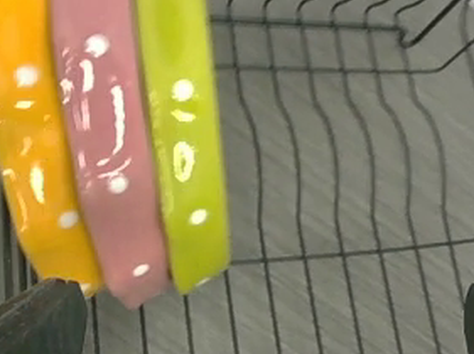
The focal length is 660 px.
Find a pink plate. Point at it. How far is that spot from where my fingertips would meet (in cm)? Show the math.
Where the fingertips would meet: pixel (273, 300), depth ~ 14.9 cm
Pink plate: pixel (96, 68), depth ~ 21.9 cm
Forward = object depth - fingertip depth = 21.9 - 14.9 = 7.0 cm
Right of the fingertips ~ -6.0 cm
Down from the fingertips ~ -6.8 cm
Straight-line distance = sqrt(forward**2 + right**2 + down**2) = sqrt(7.0**2 + (-6.0)**2 + (-6.8)**2) = 11.5 cm
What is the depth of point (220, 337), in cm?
39.6
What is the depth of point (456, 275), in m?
0.481
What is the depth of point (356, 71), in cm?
49.1
